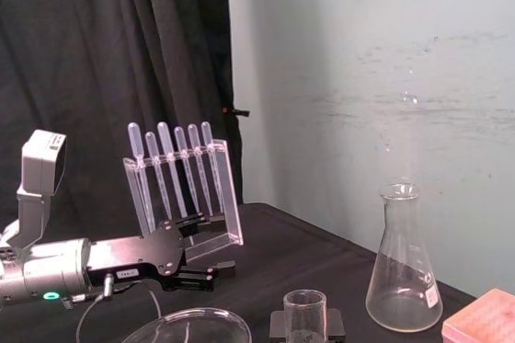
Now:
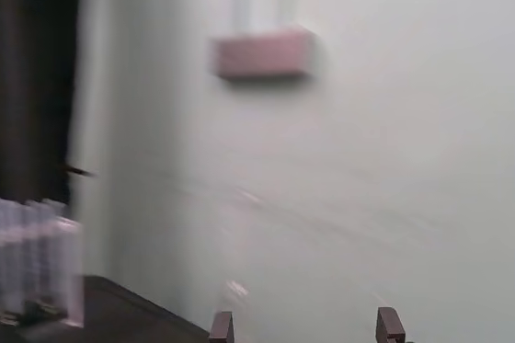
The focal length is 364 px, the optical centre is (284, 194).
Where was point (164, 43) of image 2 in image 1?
out of view
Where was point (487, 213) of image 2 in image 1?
out of view
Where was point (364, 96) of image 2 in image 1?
out of view
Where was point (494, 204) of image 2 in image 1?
out of view
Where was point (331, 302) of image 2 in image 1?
[439, 178]
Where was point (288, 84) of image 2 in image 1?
out of view
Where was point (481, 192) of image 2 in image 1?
out of view
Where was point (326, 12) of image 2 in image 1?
out of view
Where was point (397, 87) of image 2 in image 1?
out of view
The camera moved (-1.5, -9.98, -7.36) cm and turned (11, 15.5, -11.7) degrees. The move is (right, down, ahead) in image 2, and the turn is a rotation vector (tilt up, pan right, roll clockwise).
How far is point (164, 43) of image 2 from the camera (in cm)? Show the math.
Match in image 1: out of view, so can't triangulate
Depth ~ 114.1 cm
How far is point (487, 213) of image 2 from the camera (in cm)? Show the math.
Match in image 1: out of view, so can't triangulate
Depth ~ 62.8 cm
